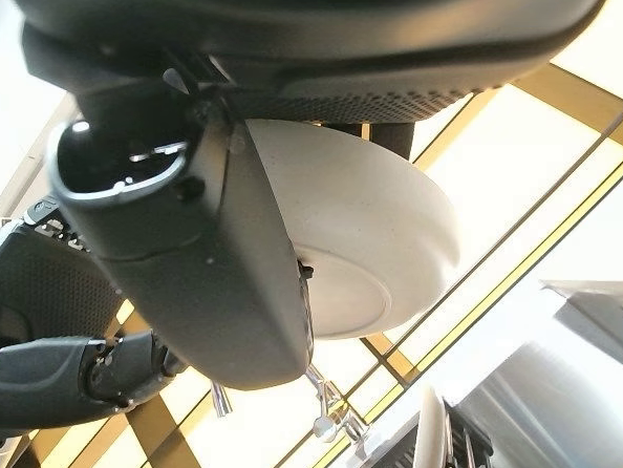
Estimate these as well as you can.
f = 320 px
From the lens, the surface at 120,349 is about 13 cm away.
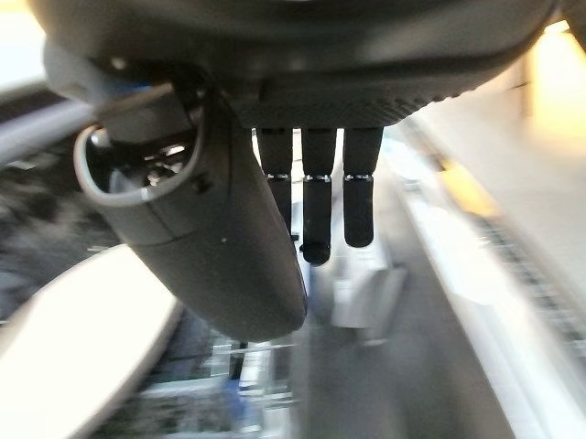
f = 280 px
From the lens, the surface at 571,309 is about 18 cm away.
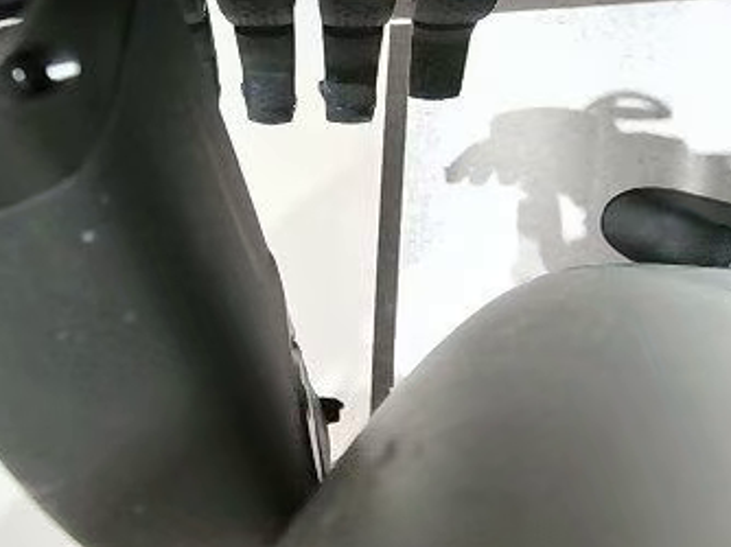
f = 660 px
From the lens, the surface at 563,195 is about 69 cm away.
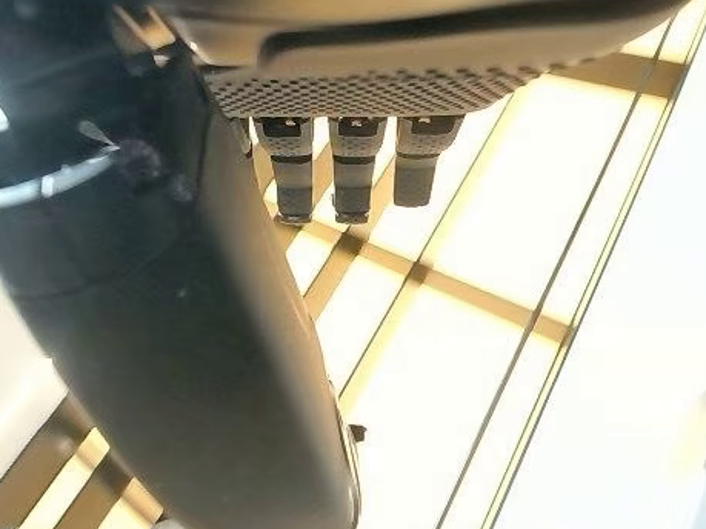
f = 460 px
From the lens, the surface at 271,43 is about 6 cm away.
